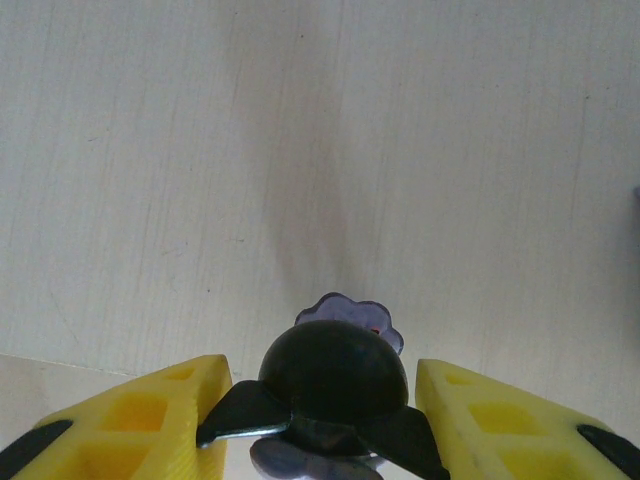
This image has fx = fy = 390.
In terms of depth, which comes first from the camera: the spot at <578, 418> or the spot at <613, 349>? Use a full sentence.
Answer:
Between the spot at <578, 418> and the spot at <613, 349>, the one more in the foreground is the spot at <578, 418>.
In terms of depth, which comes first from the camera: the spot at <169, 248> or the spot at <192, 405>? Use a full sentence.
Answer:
Between the spot at <169, 248> and the spot at <192, 405>, the one more in the foreground is the spot at <192, 405>.
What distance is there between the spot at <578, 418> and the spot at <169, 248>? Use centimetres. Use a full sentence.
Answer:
In the real scene, the spot at <578, 418> and the spot at <169, 248> are separated by 12.6 centimetres, point to point.
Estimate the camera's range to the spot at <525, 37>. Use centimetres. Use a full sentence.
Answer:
The picture puts the spot at <525, 37> at a depth of 13.7 centimetres.
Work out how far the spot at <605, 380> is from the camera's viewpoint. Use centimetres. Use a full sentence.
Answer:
Looking through the camera, the spot at <605, 380> is about 12.8 centimetres away.
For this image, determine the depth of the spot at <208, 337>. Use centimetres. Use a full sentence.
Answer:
Along the camera's viewing axis, the spot at <208, 337> is 13.8 centimetres out.
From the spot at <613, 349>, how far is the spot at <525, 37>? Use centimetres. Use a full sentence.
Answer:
The segment joining the spot at <613, 349> and the spot at <525, 37> has a length of 11.1 centimetres.
